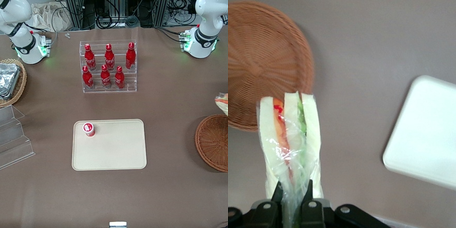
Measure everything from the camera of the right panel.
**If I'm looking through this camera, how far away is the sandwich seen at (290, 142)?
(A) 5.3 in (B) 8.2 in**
(A) 5.3 in

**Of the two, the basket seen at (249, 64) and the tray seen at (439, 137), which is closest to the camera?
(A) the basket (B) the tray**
(A) the basket

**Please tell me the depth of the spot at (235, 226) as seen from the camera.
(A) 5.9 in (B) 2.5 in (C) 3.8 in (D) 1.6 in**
(C) 3.8 in

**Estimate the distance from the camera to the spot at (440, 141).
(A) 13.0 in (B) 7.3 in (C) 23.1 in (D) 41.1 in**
(C) 23.1 in

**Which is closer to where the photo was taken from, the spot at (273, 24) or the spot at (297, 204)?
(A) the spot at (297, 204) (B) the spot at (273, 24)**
(A) the spot at (297, 204)

